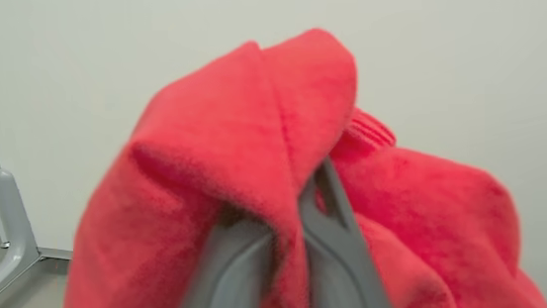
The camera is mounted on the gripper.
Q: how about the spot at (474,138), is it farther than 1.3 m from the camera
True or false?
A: False.
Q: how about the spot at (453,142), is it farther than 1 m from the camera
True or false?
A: False.
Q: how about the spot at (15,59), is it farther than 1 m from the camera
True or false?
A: False.
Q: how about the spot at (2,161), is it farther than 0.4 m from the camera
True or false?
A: True.
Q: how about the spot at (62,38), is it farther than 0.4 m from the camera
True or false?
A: True.
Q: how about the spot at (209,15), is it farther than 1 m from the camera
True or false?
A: False.
